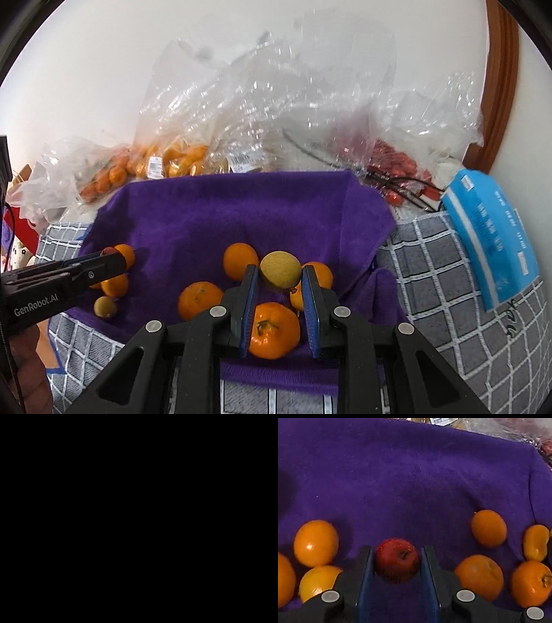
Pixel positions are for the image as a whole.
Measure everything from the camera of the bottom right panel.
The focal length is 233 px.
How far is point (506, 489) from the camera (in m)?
0.26
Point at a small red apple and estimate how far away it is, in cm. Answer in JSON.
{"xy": [397, 560], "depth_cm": 10.9}
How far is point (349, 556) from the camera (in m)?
0.17
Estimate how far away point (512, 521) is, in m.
0.23
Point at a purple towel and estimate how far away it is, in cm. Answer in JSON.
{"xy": [385, 473], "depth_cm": 22.0}
